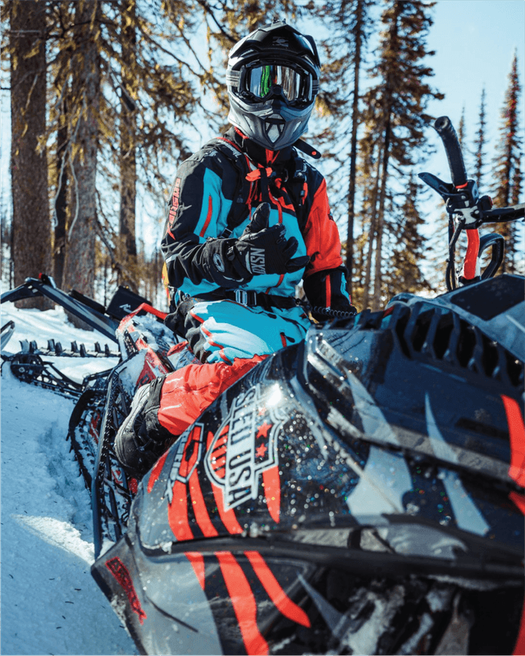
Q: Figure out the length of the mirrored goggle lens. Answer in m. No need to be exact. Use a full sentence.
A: Along its longest axis, the mirrored goggle lens measures 0.2 m.
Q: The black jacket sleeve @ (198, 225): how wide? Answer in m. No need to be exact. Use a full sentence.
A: The real width of the black jacket sleeve @ (198, 225) is roughly 0.2 m.
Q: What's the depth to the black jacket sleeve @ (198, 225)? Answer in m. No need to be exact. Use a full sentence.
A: The black jacket sleeve @ (198, 225) is at a depth of 1.8 m.
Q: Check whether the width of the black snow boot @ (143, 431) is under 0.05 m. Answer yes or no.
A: no
